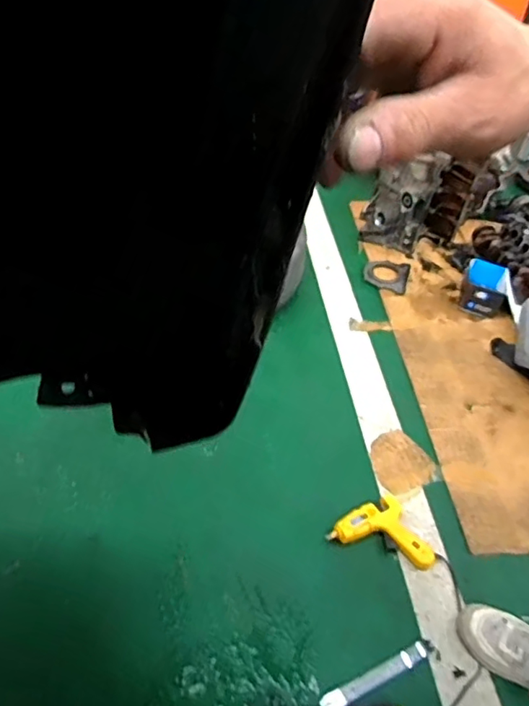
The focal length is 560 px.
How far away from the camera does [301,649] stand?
1107 mm

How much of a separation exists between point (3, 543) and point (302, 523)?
0.658 m

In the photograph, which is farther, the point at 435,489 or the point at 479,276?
the point at 479,276

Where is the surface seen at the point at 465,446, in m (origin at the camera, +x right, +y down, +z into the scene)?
(0.513, 0.236, 1.454)

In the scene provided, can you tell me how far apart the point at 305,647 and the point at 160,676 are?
0.905 feet

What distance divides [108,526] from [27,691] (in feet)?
1.096

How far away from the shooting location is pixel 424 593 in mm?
1183

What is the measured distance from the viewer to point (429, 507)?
51.70 inches

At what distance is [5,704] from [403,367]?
121.0 centimetres

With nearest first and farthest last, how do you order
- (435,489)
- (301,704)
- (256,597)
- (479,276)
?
(301,704) < (256,597) < (435,489) < (479,276)

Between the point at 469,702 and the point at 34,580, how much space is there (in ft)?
2.950

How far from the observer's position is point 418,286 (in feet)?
6.248

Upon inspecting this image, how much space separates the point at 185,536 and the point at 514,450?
2.808ft

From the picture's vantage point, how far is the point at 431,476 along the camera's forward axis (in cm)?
137.9

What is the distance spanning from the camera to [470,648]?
1.089 m

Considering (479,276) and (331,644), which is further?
(479,276)

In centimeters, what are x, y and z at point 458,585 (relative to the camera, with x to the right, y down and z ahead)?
(40.6, 48.5, 121.2)

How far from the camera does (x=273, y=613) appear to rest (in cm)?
114.8

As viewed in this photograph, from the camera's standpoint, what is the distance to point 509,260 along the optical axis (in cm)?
188.2

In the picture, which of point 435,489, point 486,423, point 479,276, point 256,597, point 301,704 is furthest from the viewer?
point 479,276

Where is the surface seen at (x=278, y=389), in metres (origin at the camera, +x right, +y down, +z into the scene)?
(0.037, 0.094, 1.467)

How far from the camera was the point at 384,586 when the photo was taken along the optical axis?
1184 millimetres

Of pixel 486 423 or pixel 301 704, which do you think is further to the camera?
pixel 486 423
